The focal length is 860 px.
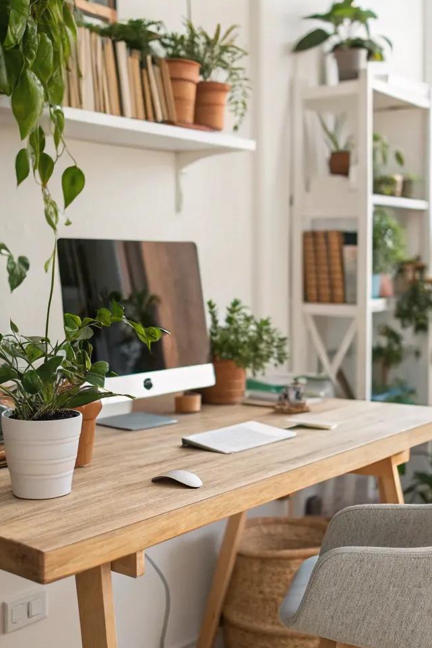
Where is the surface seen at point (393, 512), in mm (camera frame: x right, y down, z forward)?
(402, 425, 1969)

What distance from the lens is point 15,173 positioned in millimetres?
2073

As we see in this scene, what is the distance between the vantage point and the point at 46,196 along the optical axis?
5.88ft

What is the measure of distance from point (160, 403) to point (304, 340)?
825 mm

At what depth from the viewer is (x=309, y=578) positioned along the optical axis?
71.8 inches

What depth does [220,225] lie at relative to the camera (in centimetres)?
274

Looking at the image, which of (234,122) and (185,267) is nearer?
(185,267)

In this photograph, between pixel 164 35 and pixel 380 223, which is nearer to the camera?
pixel 164 35

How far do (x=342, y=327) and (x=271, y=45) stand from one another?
3.57 feet

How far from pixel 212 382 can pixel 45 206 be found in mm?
675

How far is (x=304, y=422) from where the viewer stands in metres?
2.20

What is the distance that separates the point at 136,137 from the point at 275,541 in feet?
4.27

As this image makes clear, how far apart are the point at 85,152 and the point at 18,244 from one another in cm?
33

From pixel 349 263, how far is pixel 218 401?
2.72 feet

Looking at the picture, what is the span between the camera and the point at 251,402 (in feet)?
8.17

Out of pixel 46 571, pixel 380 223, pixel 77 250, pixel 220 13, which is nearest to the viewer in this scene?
pixel 46 571

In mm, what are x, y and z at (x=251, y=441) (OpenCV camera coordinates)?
(82, 269, 1986)

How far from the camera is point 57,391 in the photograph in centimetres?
154

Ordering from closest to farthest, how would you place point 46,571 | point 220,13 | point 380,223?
1. point 46,571
2. point 220,13
3. point 380,223

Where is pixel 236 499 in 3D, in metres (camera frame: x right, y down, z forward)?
(0.04, 0.32, 1.60)

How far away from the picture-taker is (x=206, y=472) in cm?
172

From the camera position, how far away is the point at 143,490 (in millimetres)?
1575

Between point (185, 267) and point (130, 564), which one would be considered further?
point (185, 267)
